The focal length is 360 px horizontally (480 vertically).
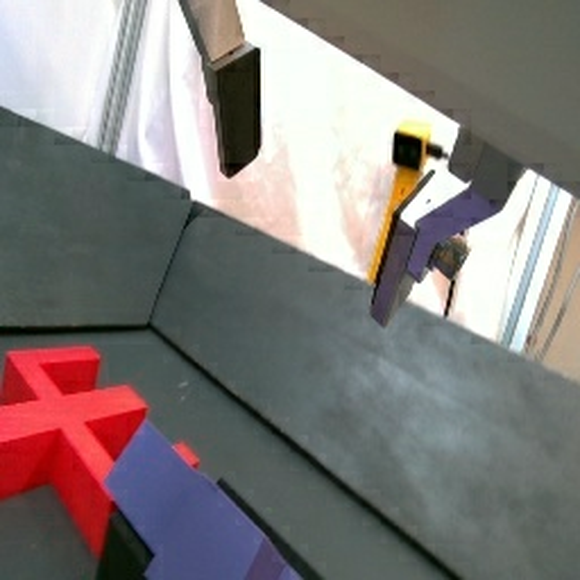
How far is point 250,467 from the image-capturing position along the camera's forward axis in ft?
1.072

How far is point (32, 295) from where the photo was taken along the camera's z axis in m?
0.382

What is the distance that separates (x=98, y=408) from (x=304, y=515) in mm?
177

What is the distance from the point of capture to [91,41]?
0.863 metres

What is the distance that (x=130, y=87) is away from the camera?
873mm

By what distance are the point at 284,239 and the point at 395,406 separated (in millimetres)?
297

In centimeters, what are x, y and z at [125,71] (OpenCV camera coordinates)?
(-38.7, -40.8, 86.4)

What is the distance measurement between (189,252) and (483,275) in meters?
0.428

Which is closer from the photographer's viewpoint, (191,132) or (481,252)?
(481,252)

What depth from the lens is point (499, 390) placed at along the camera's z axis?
36.8 cm

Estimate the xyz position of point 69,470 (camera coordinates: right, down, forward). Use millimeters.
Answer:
(-135, 84, 221)

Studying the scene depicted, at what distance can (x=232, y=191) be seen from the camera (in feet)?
2.113

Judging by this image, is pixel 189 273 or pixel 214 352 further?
pixel 189 273

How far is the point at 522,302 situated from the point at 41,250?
575 millimetres

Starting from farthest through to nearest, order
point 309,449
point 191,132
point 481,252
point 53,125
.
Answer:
1. point 53,125
2. point 191,132
3. point 481,252
4. point 309,449

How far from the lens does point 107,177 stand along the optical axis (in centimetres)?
50.6

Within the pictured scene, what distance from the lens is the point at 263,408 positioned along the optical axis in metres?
0.403

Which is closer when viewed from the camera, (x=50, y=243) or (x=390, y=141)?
(x=50, y=243)

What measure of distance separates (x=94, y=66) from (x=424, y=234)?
1.022 meters

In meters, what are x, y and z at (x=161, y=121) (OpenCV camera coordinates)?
(-0.255, -0.270, 0.742)

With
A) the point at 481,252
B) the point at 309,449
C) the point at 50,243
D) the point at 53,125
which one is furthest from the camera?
the point at 53,125

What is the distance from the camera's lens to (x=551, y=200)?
420 millimetres

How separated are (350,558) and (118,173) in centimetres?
48.4
